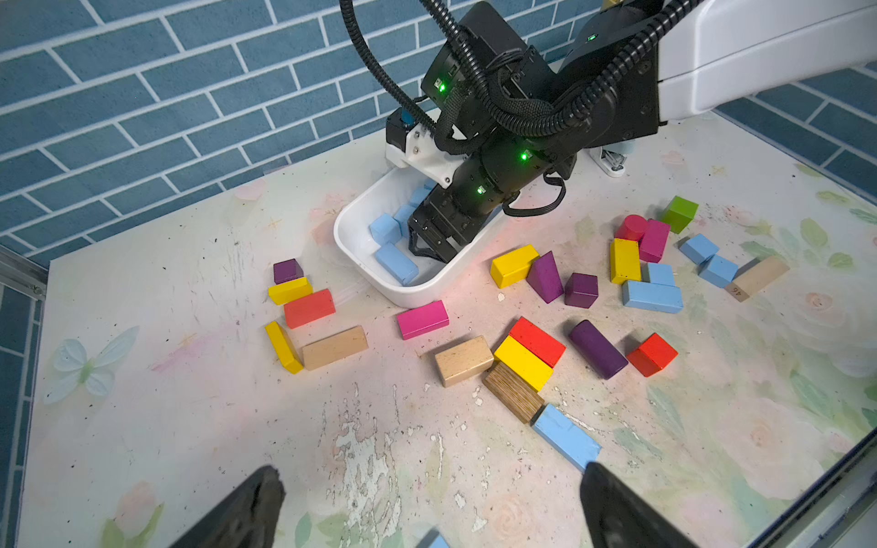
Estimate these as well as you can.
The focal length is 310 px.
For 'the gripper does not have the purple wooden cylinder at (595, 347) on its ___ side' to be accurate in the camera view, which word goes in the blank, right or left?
Left.

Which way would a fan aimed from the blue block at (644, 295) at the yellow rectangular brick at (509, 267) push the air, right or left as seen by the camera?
Left.

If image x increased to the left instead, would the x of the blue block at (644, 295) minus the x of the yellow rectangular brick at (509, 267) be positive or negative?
Negative.

